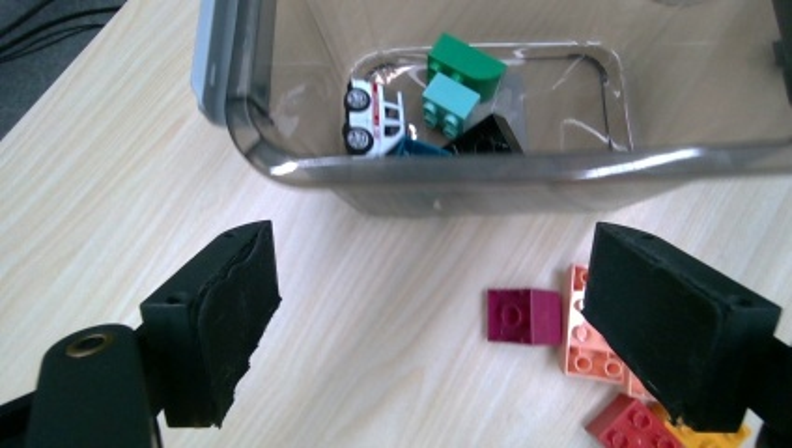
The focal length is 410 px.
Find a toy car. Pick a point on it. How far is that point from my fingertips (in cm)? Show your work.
Where the fingertips would meet: pixel (430, 251), depth ≈ 11.4 cm
Toy car: pixel (372, 133), depth ≈ 24.2 cm
Ahead = object depth - fingertip depth = 24.2 - 11.4 = 12.8 cm
Right of the fingertips ≈ -2.3 cm
Down from the fingertips ≈ -6.2 cm
Straight-line distance = √(ahead² + right² + down²) = √(12.8² + (-2.3)² + (-6.2)²) = 14.4 cm
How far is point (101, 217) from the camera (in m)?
0.293
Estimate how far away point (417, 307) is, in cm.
26.1
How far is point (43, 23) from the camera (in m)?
1.097
